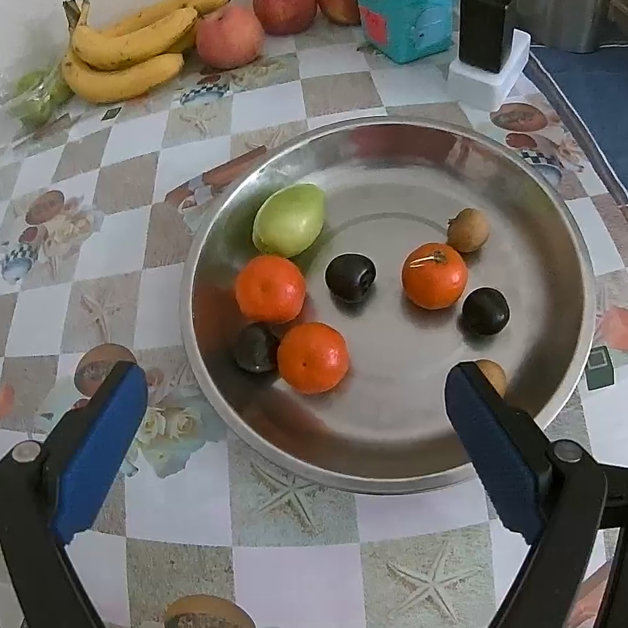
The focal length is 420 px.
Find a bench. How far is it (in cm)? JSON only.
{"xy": [174, 473], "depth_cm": 20.9}
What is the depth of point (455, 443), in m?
0.183
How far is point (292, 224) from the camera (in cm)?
24.9
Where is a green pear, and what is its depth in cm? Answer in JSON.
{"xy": [289, 219], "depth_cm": 25.0}
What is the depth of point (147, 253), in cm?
30.1
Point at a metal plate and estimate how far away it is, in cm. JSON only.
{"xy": [552, 223], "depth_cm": 21.6}
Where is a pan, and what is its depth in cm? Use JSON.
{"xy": [532, 196], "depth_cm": 23.0}
